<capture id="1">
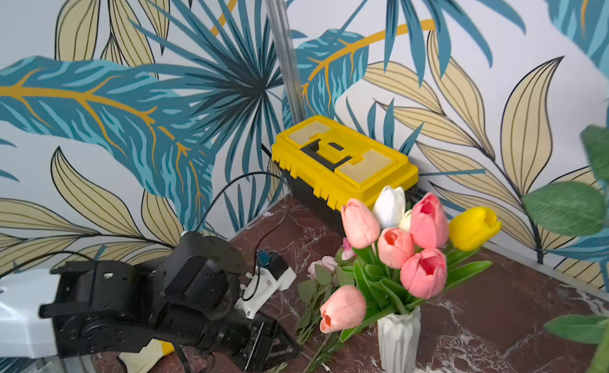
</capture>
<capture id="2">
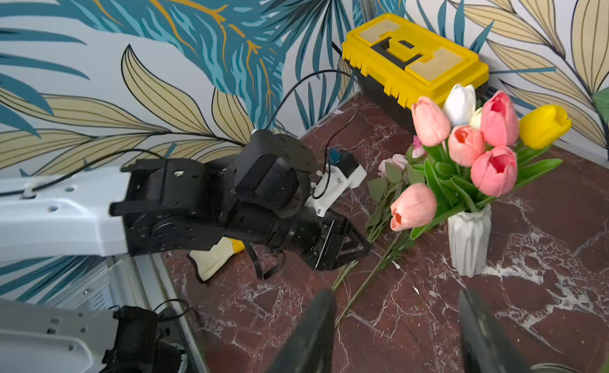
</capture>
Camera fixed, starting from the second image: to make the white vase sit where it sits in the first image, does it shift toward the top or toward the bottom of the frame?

toward the bottom

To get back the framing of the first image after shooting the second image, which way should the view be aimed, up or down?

up

